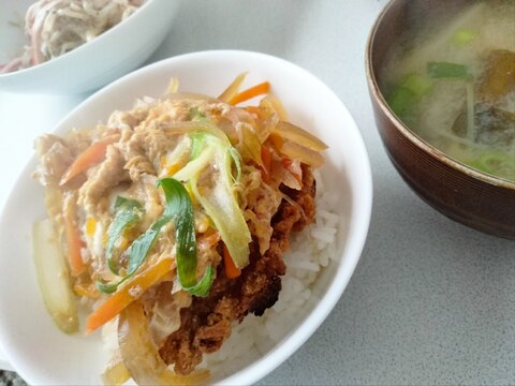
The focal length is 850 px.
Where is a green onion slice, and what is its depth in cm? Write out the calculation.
Pixel: (182, 242)
Opposite edges: (179, 182), (179, 283)
Apparent size = 283 - 182 = 101 px
True size ~ 3.7 cm
Depth = focal length * true size / apparent size = 850 * 3.7 / 101 = 31.1 cm
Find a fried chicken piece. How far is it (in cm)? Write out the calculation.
Pixel: (241, 288)
Opposite edges: (175, 370), (314, 181)
Apparent size = sqrt((314 - 175)**2 + (370 - 181)**2) = 235 px
True size ~ 8.9 cm
Depth = focal length * true size / apparent size = 850 * 8.9 / 235 = 32.2 cm
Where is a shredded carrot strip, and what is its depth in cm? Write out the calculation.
Pixel: (127, 295)
Opposite edges: (86, 328), (170, 260)
Apparent size = sqrt((170 - 86)**2 + (328 - 260)**2) = 108 px
True size ~ 4.0 cm
Depth = focal length * true size / apparent size = 850 * 4.0 / 108 = 31.5 cm
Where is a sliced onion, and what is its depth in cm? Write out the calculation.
Pixel: (54, 277)
Opposite edges: (39, 221), (69, 332)
Apparent size = sqrt((69 - 39)**2 + (332 - 221)**2) = 115 px
True size ~ 4.8 cm
Depth = focal length * true size / apparent size = 850 * 4.8 / 115 = 35.5 cm
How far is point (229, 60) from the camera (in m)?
0.397
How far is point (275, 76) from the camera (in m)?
0.385
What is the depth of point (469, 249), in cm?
34.8
